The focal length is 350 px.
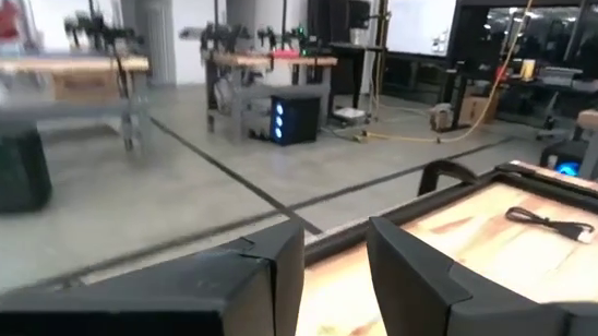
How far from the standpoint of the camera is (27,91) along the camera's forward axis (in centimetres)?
265.4

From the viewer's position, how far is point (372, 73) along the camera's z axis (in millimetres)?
5401

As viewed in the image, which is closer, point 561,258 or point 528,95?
point 561,258

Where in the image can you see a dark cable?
(550,224)

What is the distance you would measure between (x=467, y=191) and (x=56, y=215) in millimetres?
2321

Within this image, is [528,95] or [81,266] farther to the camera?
[528,95]

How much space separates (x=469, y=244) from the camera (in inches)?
18.73

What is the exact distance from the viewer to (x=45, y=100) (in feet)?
8.519

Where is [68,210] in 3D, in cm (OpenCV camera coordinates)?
(-143.7, 26.2, 219.5)

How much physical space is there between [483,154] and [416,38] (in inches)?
87.18

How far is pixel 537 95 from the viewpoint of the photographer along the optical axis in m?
4.561

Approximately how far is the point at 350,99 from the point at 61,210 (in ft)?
13.164

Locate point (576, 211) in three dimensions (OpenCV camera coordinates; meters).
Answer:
(0.480, 0.074, 0.598)

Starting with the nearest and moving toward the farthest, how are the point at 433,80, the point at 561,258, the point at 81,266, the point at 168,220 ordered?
the point at 561,258
the point at 81,266
the point at 168,220
the point at 433,80

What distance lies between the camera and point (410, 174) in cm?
312.1

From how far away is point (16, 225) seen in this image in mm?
1993

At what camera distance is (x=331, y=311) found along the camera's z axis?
1.130 ft

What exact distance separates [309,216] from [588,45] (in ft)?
12.815
